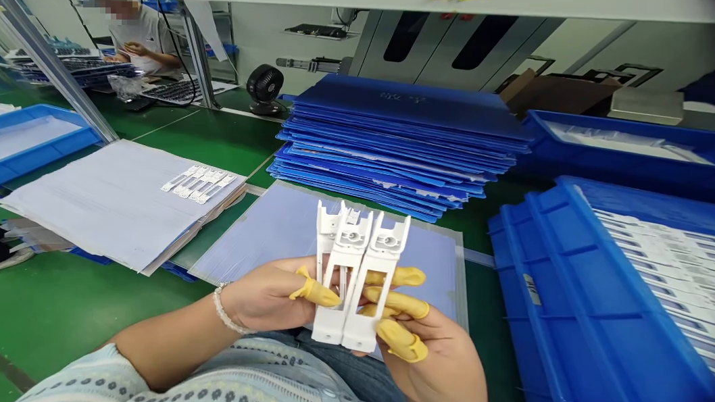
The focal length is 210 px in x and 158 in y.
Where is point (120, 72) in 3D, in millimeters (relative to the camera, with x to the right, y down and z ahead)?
(-1167, -906, 728)

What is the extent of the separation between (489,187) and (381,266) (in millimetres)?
1147

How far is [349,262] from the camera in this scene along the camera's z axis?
0.183 meters

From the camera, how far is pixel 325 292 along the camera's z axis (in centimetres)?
16.3

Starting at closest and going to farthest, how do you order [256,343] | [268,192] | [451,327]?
[451,327]
[256,343]
[268,192]

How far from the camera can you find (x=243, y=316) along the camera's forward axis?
0.160 meters

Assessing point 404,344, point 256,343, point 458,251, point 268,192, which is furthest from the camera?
point 458,251

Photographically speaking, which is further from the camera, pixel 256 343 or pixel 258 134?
pixel 258 134

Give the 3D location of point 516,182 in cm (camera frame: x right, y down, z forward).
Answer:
(56.1, -9.6, 112.2)

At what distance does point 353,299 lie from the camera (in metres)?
0.183

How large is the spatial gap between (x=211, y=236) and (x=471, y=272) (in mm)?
592

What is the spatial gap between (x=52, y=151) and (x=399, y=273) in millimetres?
1001

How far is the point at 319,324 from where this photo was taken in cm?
17.5

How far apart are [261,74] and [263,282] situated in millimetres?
1043

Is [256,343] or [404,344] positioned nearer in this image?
[404,344]

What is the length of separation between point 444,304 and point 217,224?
1.704 ft

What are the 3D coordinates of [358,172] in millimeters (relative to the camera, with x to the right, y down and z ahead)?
(-5, -102, 616)

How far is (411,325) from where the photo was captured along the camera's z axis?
213 millimetres

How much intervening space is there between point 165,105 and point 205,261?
1152 millimetres

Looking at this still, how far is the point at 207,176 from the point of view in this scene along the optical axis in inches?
18.51

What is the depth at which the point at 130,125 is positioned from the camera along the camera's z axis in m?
0.791

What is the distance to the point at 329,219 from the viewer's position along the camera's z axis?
0.186 meters
